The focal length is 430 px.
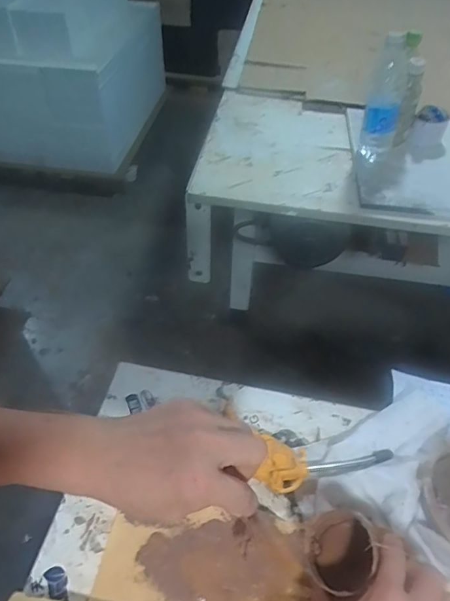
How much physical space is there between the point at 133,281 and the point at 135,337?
0.273 metres

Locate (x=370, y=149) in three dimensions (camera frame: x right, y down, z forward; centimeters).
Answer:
(28.8, -29.8, 86.3)

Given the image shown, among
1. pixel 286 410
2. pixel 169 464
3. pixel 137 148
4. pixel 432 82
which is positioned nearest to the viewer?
pixel 169 464

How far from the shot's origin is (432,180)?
0.829 metres

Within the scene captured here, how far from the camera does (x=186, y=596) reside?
39.4cm

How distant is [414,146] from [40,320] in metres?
1.403

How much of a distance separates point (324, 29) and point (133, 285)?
115.8 cm

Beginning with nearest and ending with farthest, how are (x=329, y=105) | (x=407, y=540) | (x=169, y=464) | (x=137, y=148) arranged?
(x=169, y=464)
(x=407, y=540)
(x=329, y=105)
(x=137, y=148)

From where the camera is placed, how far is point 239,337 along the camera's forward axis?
5.600ft

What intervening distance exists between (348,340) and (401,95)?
38.97 inches

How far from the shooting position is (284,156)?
2.911ft

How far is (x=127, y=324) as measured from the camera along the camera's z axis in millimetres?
1674

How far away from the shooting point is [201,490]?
0.273 meters

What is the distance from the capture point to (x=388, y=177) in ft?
2.711

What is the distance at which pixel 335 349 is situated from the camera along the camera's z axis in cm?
163.9

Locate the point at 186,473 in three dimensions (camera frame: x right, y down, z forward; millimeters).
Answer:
(-24, 107, 269)

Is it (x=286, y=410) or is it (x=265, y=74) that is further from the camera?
(x=265, y=74)

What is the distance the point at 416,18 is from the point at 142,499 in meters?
2.024

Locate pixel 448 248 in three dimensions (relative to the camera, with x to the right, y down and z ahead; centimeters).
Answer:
(64.8, -15.1, 126.0)

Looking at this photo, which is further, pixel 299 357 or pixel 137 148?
pixel 137 148

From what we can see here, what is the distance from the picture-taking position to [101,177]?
2.135 metres

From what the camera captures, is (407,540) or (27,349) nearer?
(407,540)

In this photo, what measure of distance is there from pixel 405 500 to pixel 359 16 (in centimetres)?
165.8
